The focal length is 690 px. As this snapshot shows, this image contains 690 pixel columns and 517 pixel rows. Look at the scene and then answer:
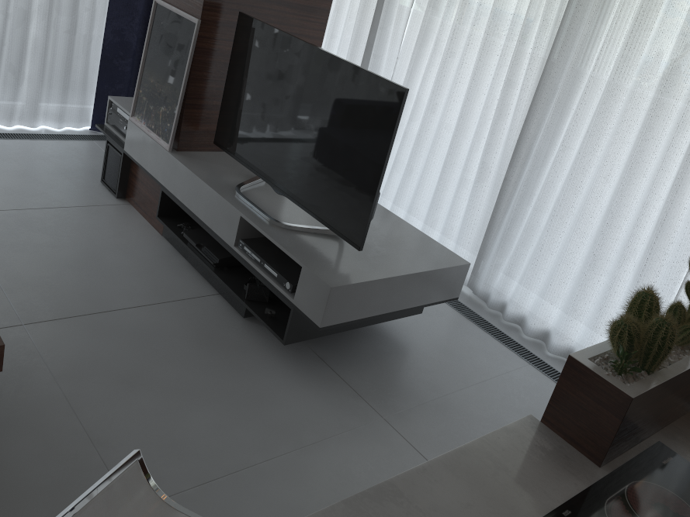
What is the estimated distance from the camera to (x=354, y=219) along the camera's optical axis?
9.36 feet

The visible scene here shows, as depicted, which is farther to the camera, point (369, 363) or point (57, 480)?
point (369, 363)

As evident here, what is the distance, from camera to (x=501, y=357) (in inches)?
141

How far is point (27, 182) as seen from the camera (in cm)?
401

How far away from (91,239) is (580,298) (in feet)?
8.38

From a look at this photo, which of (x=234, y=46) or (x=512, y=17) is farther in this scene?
(x=512, y=17)

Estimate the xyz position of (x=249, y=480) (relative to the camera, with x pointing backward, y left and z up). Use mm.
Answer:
(-2399, 322, -747)

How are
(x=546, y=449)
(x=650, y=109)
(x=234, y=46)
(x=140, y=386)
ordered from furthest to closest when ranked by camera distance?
1. (x=234, y=46)
2. (x=650, y=109)
3. (x=140, y=386)
4. (x=546, y=449)

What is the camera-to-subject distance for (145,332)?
3.00 metres

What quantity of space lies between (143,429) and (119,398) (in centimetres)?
18

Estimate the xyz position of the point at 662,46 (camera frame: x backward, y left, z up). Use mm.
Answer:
(-3121, -1495, 999)

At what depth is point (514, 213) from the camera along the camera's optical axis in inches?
149

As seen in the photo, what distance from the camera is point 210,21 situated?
11.0 feet

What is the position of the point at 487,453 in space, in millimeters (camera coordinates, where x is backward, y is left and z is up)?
(-1597, -327, -443)

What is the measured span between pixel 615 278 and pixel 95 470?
8.17 ft

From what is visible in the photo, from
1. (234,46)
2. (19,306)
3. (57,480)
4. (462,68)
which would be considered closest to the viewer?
(57,480)

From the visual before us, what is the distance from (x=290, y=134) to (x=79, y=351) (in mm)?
1276

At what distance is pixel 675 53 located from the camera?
3017 millimetres

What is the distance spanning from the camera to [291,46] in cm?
305

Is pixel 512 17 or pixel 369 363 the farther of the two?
pixel 512 17

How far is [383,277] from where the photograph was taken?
2.88 meters

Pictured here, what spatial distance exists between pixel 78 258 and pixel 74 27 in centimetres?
202

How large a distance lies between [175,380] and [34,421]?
21.0 inches
